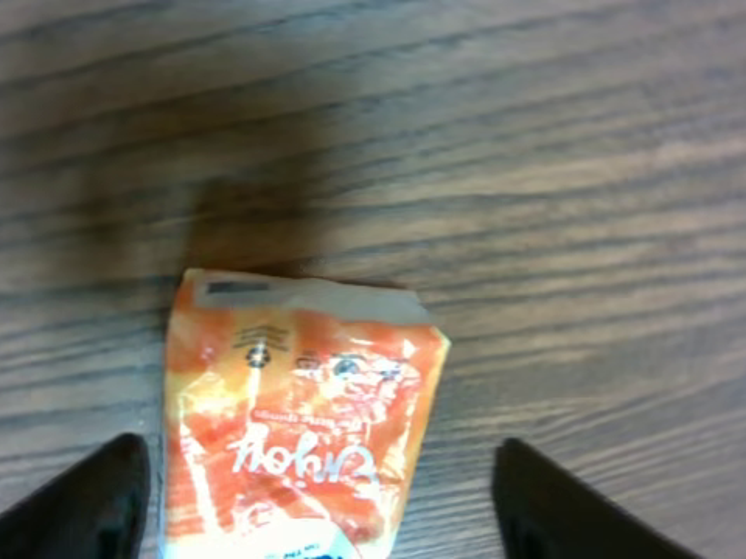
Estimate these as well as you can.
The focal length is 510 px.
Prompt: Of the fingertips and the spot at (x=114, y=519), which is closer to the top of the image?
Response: The fingertips

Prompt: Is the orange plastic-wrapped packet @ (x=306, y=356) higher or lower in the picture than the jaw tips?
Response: Higher

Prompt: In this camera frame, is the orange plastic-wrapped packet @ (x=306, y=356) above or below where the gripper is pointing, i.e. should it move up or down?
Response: Up

